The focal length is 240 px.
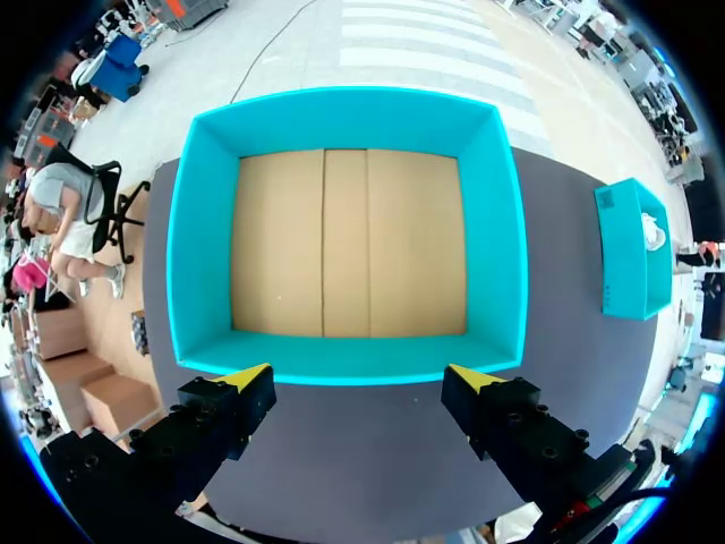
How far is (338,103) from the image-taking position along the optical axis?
22.2 cm

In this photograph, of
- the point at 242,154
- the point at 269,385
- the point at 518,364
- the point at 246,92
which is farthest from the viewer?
the point at 246,92

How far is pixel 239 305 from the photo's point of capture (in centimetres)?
33.1

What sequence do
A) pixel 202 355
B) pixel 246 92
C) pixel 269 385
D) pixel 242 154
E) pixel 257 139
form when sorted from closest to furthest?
pixel 269 385 → pixel 202 355 → pixel 257 139 → pixel 242 154 → pixel 246 92

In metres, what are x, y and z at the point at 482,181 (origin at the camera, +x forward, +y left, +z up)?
(0.267, -0.159, 0.125)

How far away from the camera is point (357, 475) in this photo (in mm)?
338

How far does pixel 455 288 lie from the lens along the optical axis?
335mm

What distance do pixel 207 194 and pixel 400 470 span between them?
55.4cm

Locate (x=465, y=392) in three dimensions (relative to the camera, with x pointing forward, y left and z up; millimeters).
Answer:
(81, -41, -45)

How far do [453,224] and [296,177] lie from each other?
0.246 m

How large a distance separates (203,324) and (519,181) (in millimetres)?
546

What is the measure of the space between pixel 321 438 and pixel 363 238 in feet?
1.094

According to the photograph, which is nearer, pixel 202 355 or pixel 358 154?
pixel 202 355

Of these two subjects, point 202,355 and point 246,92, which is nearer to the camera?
point 202,355

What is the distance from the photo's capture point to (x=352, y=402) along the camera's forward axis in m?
0.337

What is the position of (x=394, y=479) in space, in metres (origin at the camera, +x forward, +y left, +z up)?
(0.339, -0.067, -0.392)

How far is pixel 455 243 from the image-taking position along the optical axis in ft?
1.097

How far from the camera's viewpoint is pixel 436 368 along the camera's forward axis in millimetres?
210

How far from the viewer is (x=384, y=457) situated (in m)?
0.339

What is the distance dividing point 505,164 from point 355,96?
0.181m

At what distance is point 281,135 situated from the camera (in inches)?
11.04

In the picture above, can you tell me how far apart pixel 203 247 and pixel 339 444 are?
0.372 m

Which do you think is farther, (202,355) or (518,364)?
(202,355)
